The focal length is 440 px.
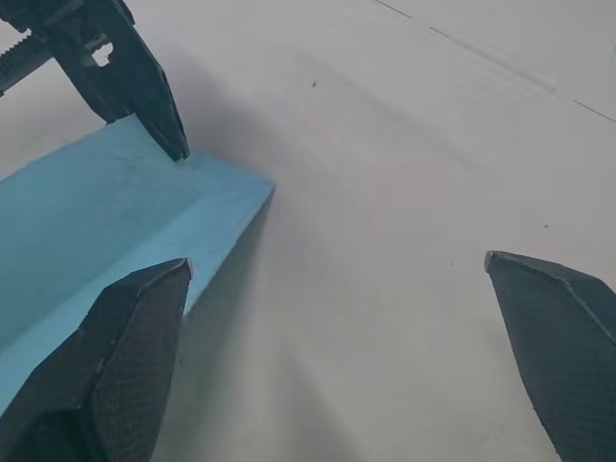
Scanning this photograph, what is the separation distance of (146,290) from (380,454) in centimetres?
9.0

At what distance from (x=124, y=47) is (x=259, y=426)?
0.149 m

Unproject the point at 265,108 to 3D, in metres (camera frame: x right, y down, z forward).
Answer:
(-0.023, -0.066, 0.236)

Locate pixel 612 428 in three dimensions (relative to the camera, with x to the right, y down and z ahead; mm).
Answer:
(43, 28, 63)

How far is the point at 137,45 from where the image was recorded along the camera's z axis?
0.170m

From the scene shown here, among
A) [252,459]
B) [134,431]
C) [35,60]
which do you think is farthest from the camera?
[35,60]

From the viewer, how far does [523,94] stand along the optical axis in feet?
0.730

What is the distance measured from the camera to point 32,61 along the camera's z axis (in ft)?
0.608

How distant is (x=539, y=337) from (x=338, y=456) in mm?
75

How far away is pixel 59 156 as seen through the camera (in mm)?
152

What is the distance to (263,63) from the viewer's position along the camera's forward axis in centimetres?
26.2

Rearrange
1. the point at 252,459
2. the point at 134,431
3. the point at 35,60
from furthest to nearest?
the point at 35,60 → the point at 252,459 → the point at 134,431

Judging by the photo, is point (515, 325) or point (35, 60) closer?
point (515, 325)

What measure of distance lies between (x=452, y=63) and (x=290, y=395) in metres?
0.198

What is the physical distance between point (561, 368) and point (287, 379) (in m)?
0.092

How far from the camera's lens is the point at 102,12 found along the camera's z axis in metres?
0.168

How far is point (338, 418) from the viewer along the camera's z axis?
0.446 feet

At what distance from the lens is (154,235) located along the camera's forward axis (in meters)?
0.169

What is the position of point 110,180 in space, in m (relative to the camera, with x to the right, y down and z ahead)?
(-0.074, -0.019, 0.163)

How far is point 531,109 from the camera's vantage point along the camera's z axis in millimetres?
216

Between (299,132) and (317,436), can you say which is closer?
(317,436)

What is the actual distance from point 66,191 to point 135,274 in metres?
0.088

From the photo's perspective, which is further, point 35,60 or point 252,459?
point 35,60
